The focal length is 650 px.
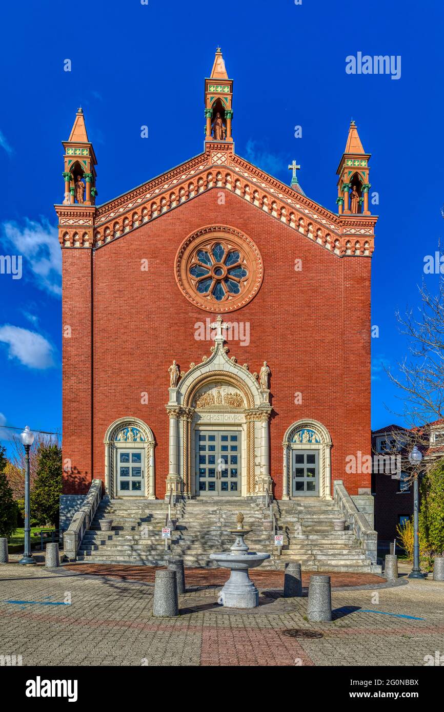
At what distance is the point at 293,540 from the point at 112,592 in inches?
358

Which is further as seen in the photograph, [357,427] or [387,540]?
[387,540]

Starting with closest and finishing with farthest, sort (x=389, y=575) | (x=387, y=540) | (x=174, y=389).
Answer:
(x=389, y=575)
(x=174, y=389)
(x=387, y=540)

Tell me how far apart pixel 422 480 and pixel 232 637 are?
54.6 feet

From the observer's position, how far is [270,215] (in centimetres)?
2891

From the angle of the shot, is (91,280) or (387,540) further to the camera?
(387,540)

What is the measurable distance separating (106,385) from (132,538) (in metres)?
6.80

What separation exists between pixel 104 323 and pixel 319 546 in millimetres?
12564

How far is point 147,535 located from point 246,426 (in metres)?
6.74

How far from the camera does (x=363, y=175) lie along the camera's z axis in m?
28.9

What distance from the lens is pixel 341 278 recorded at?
93.8ft

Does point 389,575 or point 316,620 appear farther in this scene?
point 389,575

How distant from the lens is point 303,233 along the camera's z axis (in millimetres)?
28781

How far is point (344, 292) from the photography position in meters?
28.4

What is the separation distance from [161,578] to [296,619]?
2.85m

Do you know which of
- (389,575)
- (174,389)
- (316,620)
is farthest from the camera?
(174,389)

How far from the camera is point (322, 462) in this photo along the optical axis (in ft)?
91.0

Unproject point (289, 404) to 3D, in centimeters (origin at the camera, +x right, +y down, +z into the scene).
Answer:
(289, 206, 2775)

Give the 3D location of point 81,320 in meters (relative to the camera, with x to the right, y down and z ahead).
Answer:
(-5.89, -1.48, 27.44)

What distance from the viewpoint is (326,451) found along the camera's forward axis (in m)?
27.6

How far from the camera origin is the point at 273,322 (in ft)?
92.6

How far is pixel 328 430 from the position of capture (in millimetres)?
27750

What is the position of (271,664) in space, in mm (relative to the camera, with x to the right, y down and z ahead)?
(732, 4522, 9555)
